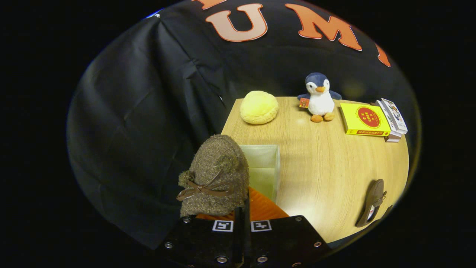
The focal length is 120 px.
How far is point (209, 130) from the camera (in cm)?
101.0
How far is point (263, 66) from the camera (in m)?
0.586
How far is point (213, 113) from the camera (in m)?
0.959
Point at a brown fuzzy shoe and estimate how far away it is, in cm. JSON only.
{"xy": [215, 177], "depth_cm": 11.2}
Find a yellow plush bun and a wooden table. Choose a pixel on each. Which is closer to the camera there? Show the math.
Yellow plush bun: pixel (259, 107), depth ~ 45.7 cm
Wooden table: pixel (327, 168), depth ~ 33.1 cm
Comparison: 33.1 < 45.7
Answer: wooden table
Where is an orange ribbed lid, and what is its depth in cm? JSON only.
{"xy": [266, 209], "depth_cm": 9.1}
